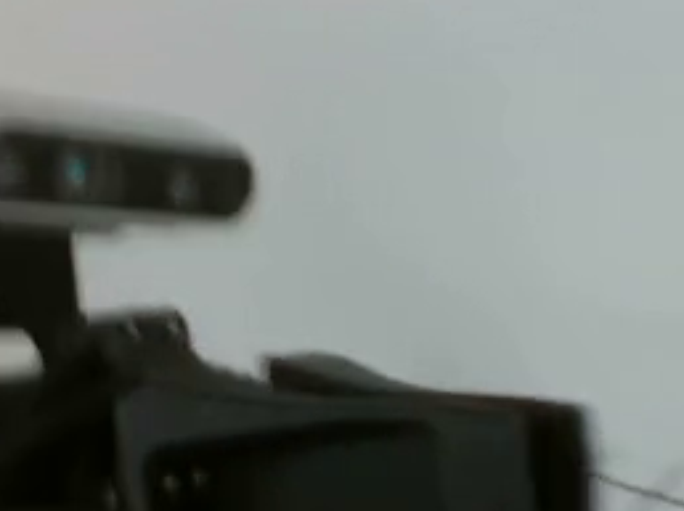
- What's the camera's distance to the point at x=308, y=205?
- 70.9cm.
- When you look at this picture and think about how far things are from the camera, which would you say is nearer, the point at x=171, y=432 or the point at x=483, y=194?
- The point at x=171, y=432.
- Taking depth into account, what's the distance between the point at x=308, y=205 and the point at x=682, y=247?
- 20.4cm.
